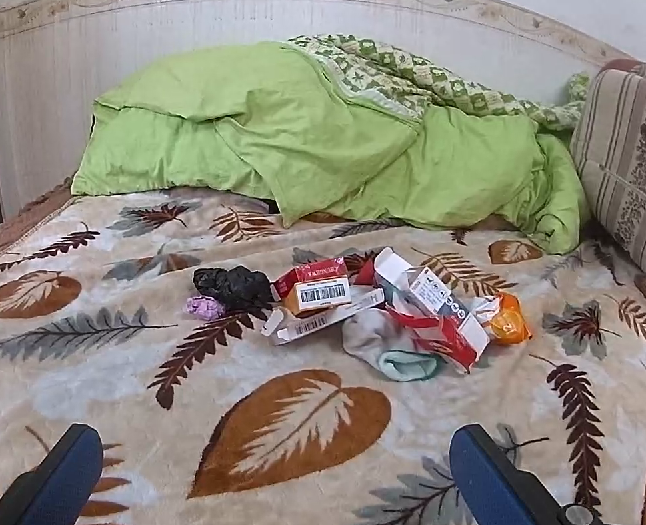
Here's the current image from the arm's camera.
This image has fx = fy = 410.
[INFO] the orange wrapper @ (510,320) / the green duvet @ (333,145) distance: 457 millimeters
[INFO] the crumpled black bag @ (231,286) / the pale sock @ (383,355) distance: 169 millimeters
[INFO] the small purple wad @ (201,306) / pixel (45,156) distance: 969 millimeters
